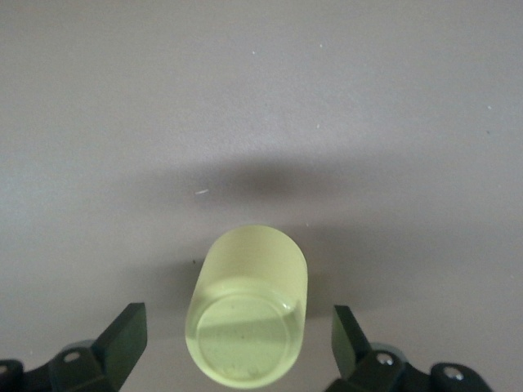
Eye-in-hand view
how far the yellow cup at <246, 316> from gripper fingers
2 cm

